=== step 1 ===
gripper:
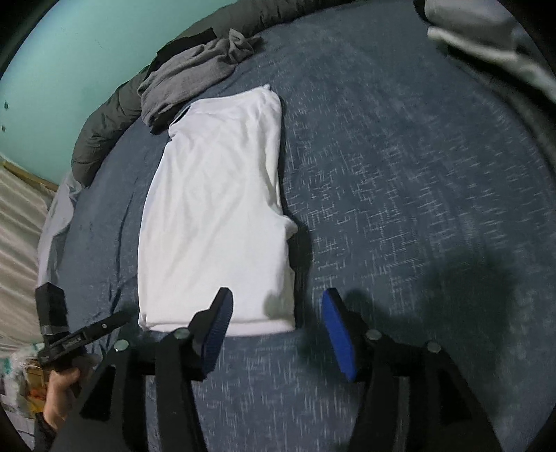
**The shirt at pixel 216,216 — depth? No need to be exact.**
roughly 21 cm

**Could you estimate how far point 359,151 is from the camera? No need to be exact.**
roughly 17 cm

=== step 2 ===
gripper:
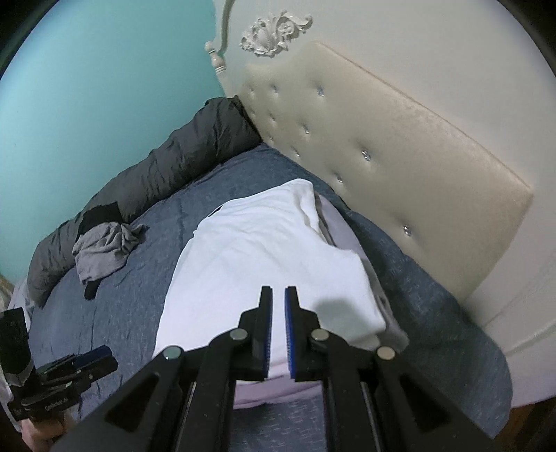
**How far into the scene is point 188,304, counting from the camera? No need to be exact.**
roughly 22 cm

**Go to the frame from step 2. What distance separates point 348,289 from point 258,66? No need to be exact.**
roughly 58 cm

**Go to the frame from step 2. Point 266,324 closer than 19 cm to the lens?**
yes

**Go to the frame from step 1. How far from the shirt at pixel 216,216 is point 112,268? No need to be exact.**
roughly 31 cm

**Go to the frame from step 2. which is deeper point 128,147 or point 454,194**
point 128,147

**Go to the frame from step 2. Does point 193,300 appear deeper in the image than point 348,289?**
yes

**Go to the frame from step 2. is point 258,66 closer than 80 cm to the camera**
yes

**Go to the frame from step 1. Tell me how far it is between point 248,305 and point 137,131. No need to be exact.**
roughly 80 cm

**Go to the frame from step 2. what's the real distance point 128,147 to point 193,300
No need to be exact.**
roughly 114 cm

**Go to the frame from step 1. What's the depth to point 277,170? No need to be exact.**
roughly 21 cm

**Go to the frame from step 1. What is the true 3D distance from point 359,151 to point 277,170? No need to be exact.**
roughly 8 cm

